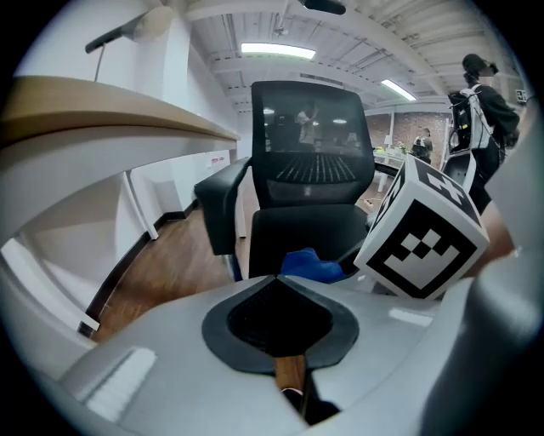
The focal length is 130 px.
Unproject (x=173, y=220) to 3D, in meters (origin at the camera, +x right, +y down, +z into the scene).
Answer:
(-1.155, 0.059, 1.296)

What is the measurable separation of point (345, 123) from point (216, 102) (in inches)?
147.32

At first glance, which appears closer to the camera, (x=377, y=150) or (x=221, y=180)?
(x=221, y=180)

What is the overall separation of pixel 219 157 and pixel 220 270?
9.618ft

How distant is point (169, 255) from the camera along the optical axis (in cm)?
83.7

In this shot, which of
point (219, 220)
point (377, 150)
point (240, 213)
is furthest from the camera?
point (377, 150)

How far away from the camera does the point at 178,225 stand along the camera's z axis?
3.972ft

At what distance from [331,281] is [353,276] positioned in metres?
0.041

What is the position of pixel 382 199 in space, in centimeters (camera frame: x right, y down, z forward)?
(186.3, -26.1, 178.4)

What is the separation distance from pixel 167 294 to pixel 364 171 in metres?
1.203

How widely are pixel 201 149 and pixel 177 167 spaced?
4.032 feet

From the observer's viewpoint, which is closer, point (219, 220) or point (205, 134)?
point (219, 220)

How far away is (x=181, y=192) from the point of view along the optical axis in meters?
1.238

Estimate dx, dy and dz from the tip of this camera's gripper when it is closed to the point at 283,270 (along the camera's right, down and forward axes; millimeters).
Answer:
(12, 47, 113)

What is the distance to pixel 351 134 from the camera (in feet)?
1.362

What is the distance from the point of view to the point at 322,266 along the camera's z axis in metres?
0.175

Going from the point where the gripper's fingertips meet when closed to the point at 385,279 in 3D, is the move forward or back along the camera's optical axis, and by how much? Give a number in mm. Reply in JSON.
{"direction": "back", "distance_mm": 47}

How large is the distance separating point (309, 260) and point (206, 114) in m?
3.268

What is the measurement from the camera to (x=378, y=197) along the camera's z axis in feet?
6.150

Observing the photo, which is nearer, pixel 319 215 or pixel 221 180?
pixel 221 180

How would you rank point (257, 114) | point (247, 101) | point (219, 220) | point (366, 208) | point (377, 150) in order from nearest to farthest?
point (219, 220)
point (257, 114)
point (366, 208)
point (377, 150)
point (247, 101)

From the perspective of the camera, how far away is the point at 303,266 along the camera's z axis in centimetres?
19.2

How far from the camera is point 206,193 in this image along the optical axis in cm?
12.2

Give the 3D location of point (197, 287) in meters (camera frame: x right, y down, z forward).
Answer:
(-0.446, 0.433, 0.647)

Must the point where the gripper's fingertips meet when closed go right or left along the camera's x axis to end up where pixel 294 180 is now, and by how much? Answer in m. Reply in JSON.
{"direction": "right", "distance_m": 0.074}

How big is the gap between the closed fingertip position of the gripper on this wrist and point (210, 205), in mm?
96

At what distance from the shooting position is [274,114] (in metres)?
0.395
